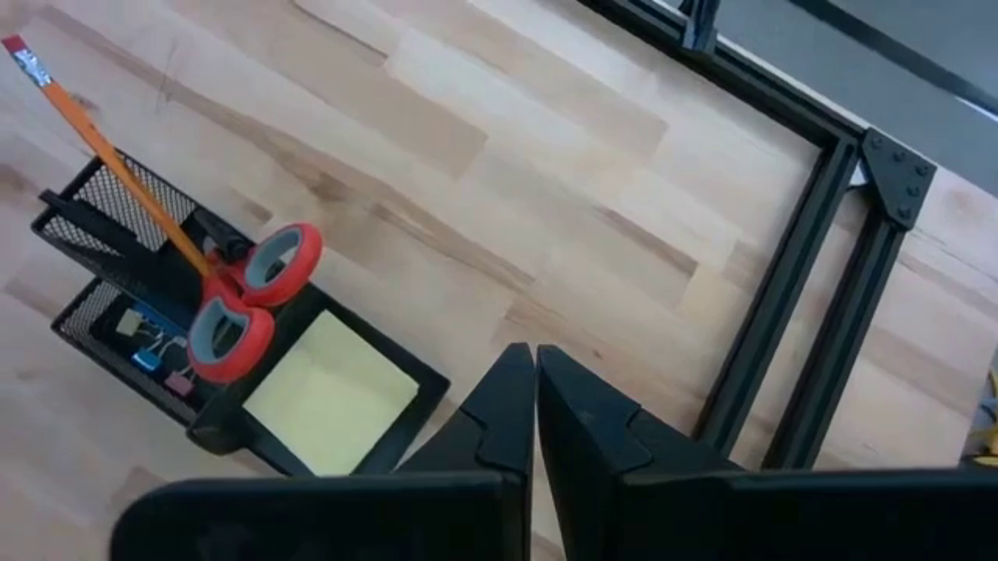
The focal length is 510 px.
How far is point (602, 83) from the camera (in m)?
0.399
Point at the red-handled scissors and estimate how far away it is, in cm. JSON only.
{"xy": [244, 289], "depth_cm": 22.1}
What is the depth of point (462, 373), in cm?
34.4
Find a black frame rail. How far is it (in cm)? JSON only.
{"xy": [858, 148], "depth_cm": 38.9}
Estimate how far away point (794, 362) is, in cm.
37.1
